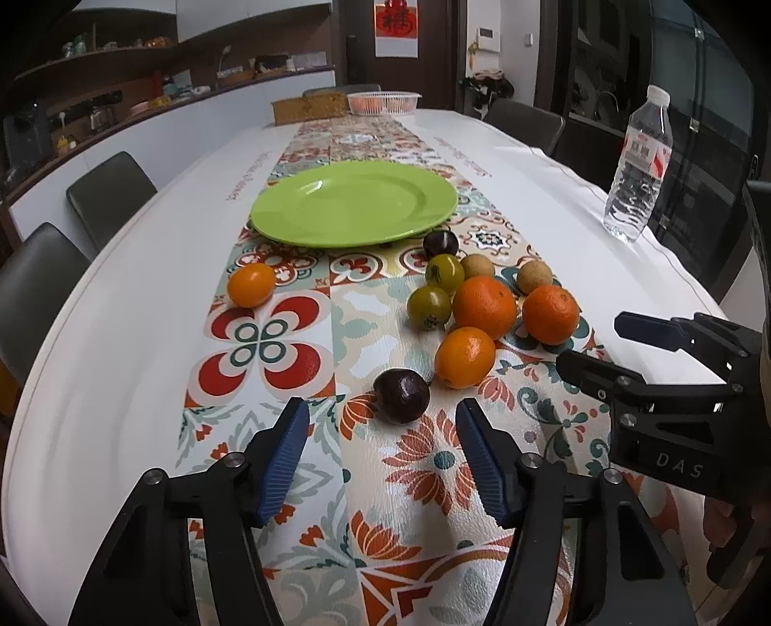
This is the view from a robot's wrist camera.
Query: What does the dark plum at (402, 396) measure across in centimetres? Round it. Tell me briefly.
Result: 3 cm
Query: Work out how far the dark plum at (402, 396) is from the camera's viewpoint. Answer in centimetres. Round it. Tell me briefly.
Result: Approximately 14 cm.
